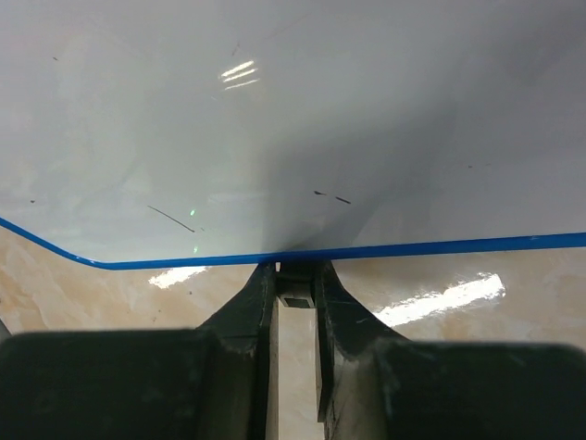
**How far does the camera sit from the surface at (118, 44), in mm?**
around 152 millimeters

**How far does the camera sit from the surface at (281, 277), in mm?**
around 136 millimeters

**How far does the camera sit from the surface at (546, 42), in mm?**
around 106 millimeters

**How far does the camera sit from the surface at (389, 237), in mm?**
around 140 millimeters

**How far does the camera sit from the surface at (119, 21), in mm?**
around 149 millimeters

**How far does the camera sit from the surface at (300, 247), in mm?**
around 155 millimeters

